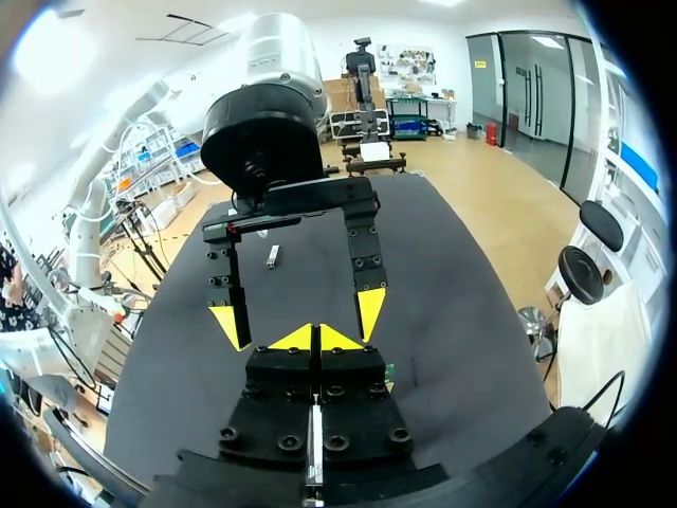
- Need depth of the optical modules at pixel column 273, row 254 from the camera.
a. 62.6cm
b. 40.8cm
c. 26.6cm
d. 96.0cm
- b
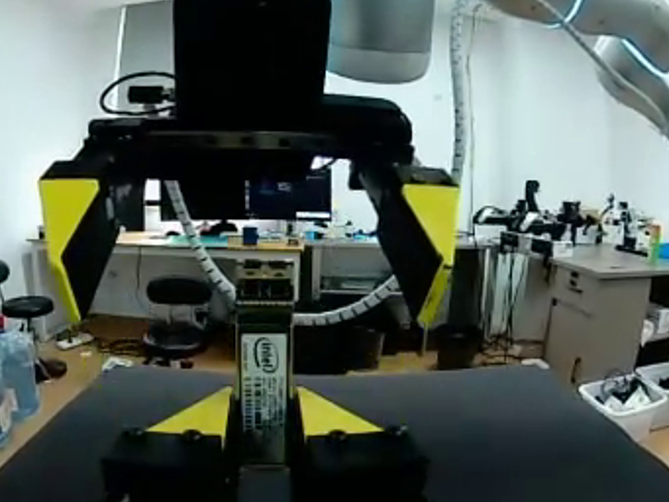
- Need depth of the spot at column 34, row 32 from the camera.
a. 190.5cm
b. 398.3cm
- a
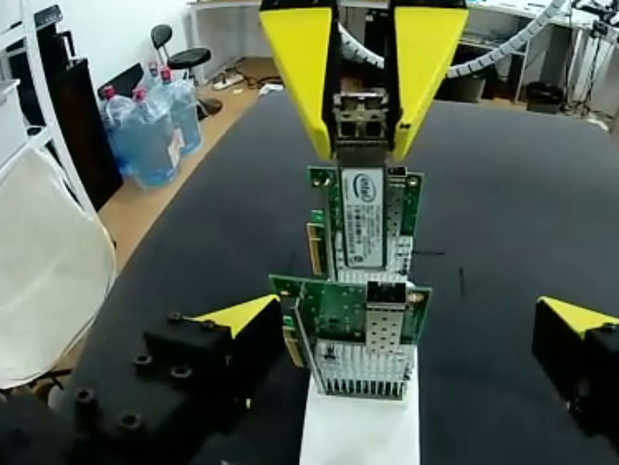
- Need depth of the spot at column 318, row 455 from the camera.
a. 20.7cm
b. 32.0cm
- a
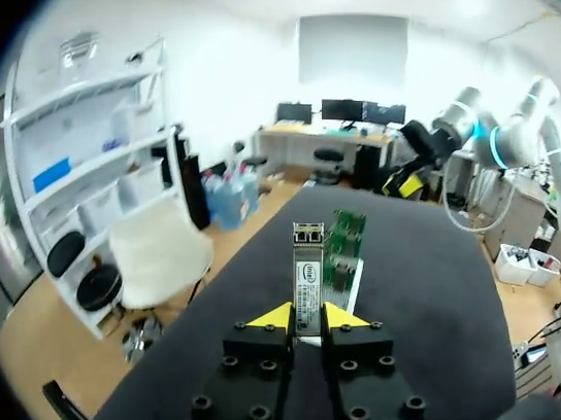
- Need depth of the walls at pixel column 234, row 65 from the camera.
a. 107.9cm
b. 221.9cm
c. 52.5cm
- b
